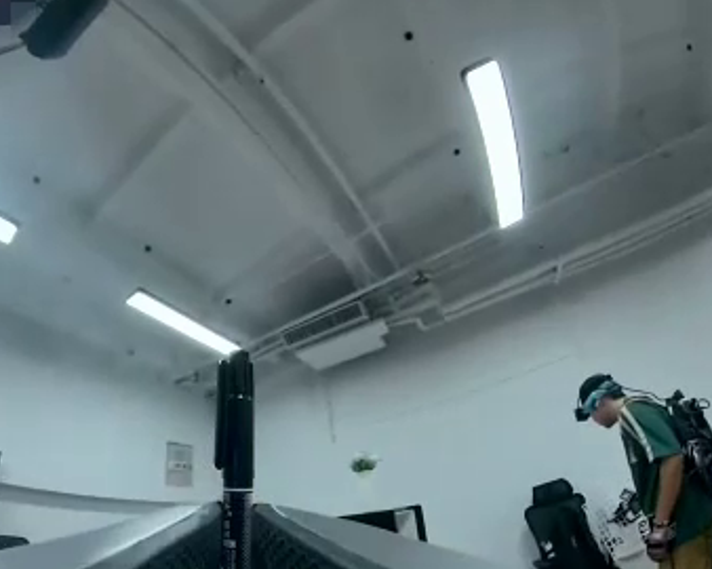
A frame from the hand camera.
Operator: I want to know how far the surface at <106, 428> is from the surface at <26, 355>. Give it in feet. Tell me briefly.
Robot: I get 3.9 ft.
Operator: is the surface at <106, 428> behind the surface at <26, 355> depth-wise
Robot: Yes.
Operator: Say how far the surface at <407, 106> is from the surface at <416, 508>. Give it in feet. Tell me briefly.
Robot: Just about 9.1 ft.
